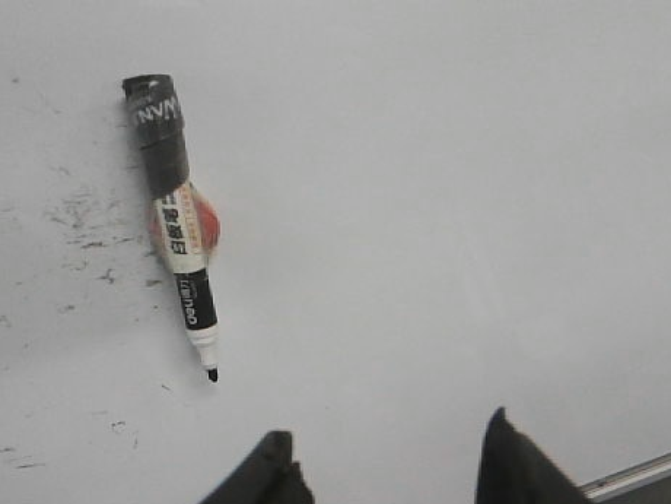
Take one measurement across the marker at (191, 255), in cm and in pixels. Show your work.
Actual size ≈ 13.1 cm
Edges: (146, 75), (217, 360)
Apparent size = √((217 - 146)² + (360 - 75)²) = 294 px
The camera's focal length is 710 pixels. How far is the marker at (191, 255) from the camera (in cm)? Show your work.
Distance from the camera = focal length × actual size / apparent size = 710 × 13.1 / 294 = 31.6 cm
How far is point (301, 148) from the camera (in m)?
0.340
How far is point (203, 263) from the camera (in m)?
0.325
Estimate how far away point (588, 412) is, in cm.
44.9
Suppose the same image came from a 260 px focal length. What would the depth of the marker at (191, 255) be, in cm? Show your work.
Distance from the camera = focal length × actual size / apparent size = 260 × 13.1 / 294 = 11.6 cm
